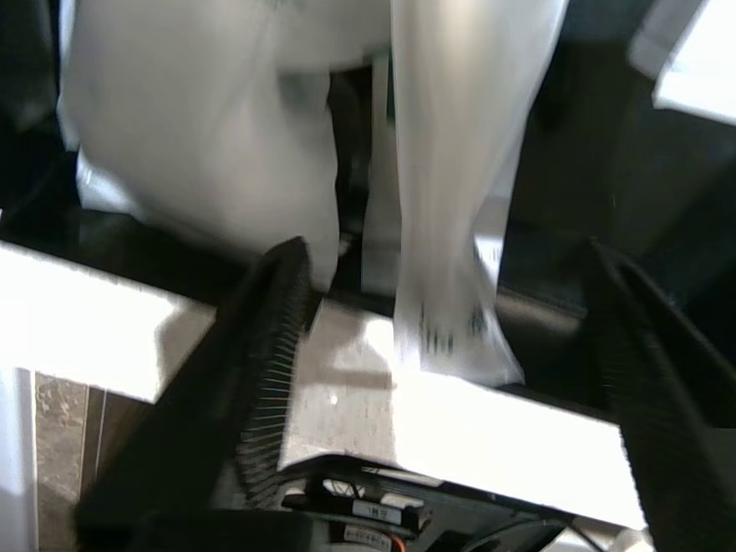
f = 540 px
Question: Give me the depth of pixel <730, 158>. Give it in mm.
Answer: It's roughly 143 mm from the lens.

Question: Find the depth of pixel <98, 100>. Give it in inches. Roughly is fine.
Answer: 5 in.

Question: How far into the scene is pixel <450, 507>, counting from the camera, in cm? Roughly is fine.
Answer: Looks like 42 cm.

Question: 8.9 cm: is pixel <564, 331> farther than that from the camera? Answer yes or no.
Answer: yes

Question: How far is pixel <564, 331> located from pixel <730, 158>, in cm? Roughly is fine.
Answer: I get 7 cm.

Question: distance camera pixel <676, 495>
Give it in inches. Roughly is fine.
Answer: I'd say 3 in.

